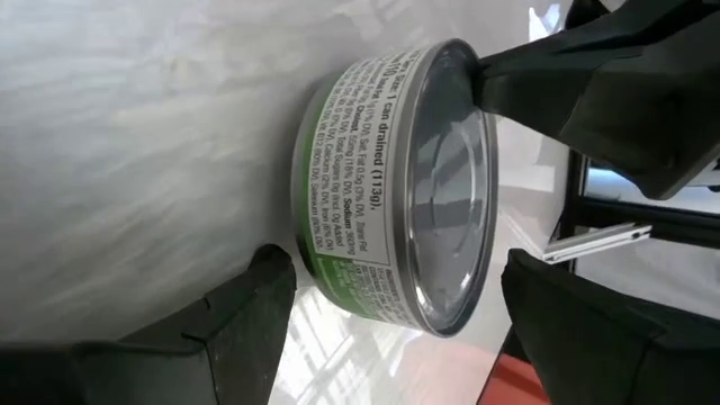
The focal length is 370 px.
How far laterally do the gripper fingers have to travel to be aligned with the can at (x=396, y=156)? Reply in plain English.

Approximately 0.2cm to the left.

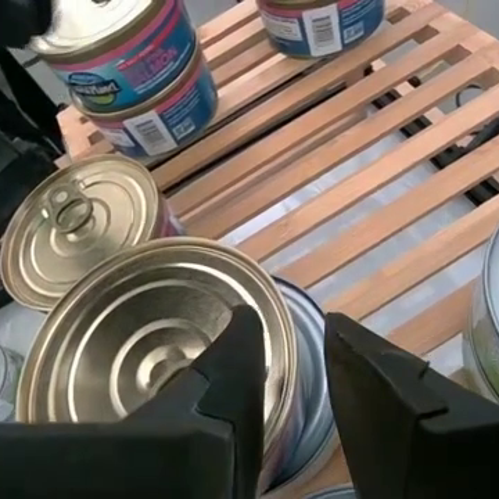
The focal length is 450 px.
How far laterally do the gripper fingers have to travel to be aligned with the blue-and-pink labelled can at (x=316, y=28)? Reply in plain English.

Approximately 2.6cm to the right.

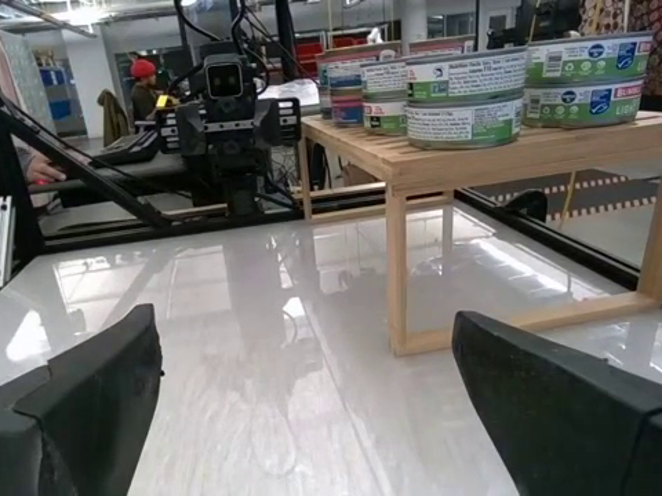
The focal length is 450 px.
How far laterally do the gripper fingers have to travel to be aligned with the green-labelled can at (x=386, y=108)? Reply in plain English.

Approximately 9.9cm to the right.

